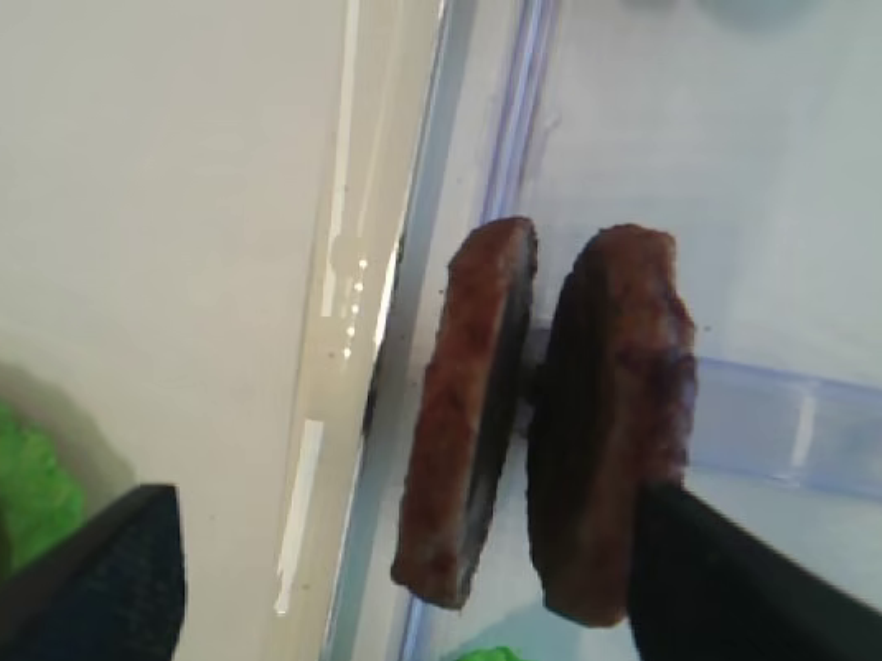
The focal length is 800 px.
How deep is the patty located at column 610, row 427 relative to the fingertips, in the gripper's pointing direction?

0.030 m.

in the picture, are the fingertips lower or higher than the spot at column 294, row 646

Higher.

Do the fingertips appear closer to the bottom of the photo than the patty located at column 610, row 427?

Yes.

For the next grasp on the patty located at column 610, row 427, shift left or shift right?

Right.

